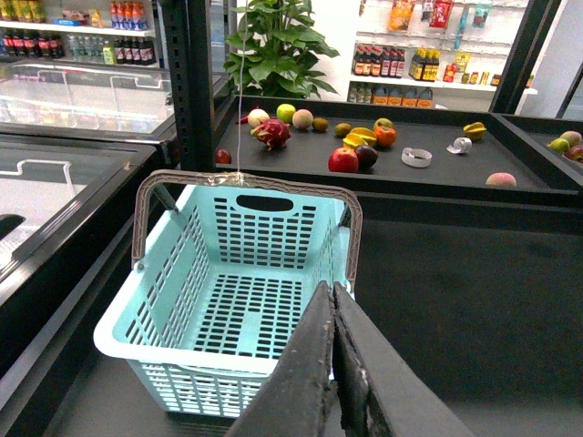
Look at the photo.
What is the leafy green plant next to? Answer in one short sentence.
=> The plant is next to the shelves of bottles at the back.
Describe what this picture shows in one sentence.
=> An empty mint-green basket with a brown handle sits in front of a black counter with scattered fruit, with shelves of bottles and a leafy plant behind and a dark pointed gripper at the bottom.
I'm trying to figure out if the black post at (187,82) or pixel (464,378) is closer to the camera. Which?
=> Pixel (464,378).
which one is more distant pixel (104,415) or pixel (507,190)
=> Pixel (507,190).
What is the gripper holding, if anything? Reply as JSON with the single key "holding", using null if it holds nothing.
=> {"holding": null}
